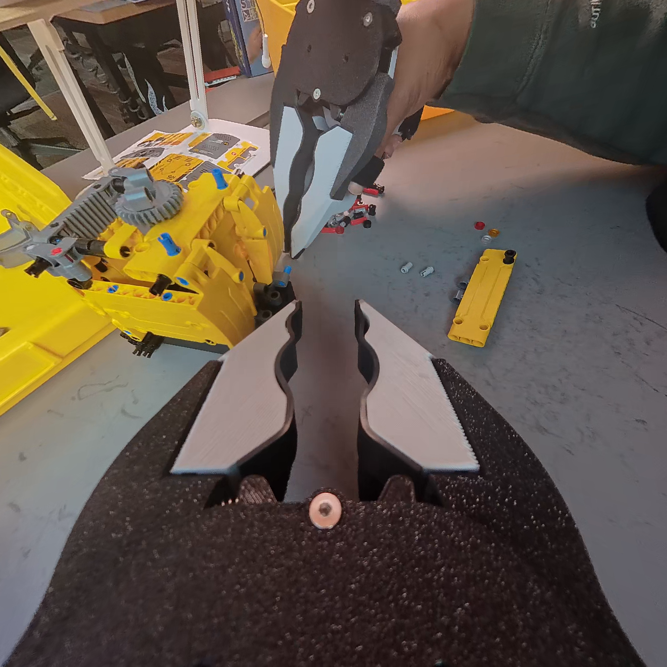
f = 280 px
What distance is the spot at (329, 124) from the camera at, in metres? 0.21m.
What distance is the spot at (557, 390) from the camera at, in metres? 0.17m.
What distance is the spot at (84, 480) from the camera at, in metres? 0.16m.
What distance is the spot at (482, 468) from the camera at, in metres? 0.06m.
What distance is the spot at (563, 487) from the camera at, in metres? 0.15m.
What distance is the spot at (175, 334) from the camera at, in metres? 0.16m.
